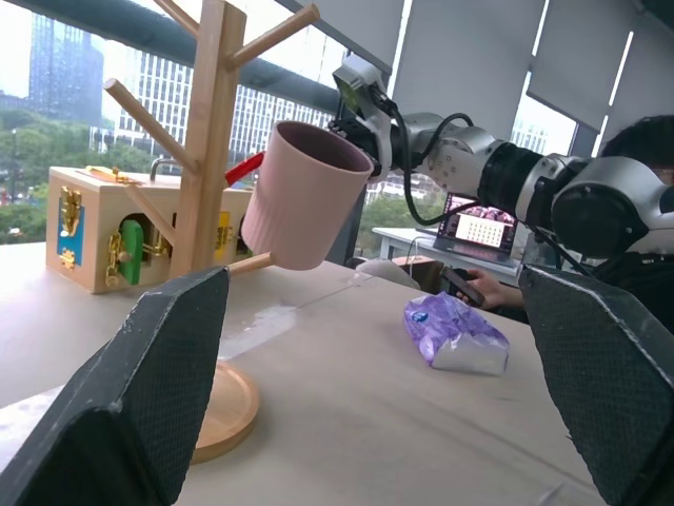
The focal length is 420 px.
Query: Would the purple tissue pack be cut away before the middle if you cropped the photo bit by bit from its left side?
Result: No
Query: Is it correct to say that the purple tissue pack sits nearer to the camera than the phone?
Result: Yes
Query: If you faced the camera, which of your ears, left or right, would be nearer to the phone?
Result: Left
